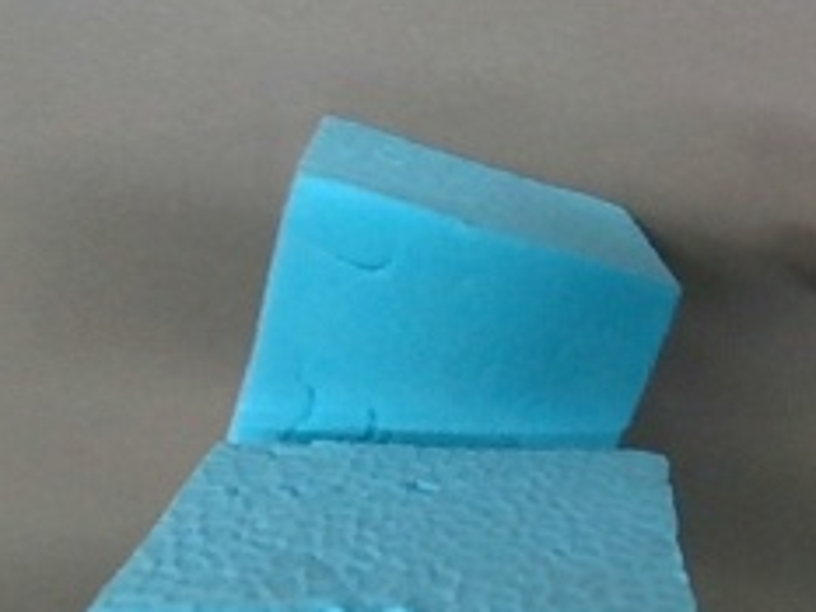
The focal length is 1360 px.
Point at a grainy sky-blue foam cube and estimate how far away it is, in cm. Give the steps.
Position in the image: (457, 299)
Opposite edges: (272, 275), (649, 369)
Size in the image = sqrt((649 - 272)^2 + (369 - 275)^2) = 389 px
True size: about 5.7 cm
Distance = focal length * true size / size in the image = 1360 * 5.7 / 389 = 19.9 cm
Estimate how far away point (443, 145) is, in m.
0.252
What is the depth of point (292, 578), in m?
0.127
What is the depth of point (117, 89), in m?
0.246
